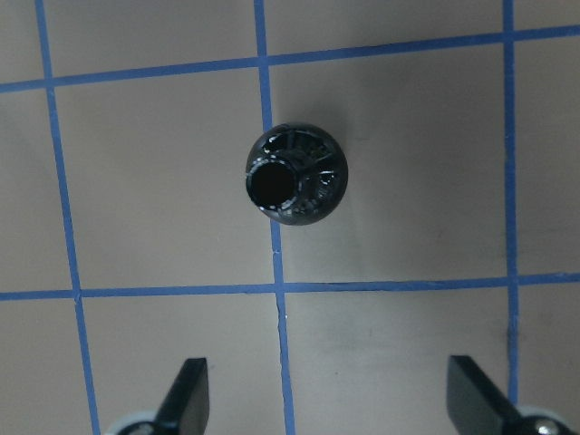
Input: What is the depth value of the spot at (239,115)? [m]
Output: 0.439
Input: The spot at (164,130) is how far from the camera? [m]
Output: 0.449
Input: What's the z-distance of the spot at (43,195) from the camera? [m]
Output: 0.474
